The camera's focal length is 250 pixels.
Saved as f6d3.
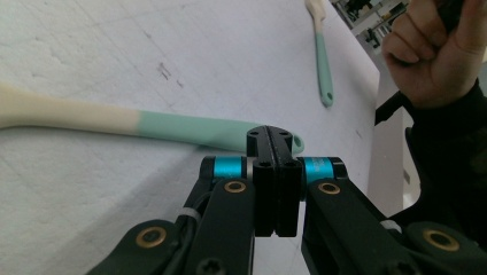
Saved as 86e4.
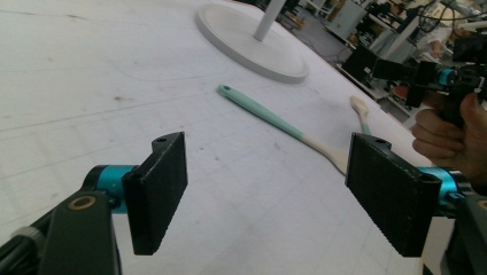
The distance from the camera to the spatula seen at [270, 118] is 26.6 cm.
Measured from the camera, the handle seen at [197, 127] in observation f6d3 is 11.6 cm away.
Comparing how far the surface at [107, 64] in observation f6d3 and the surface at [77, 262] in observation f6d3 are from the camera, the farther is the surface at [107, 64] in observation f6d3.
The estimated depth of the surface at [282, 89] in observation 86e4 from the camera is 34.7 cm.
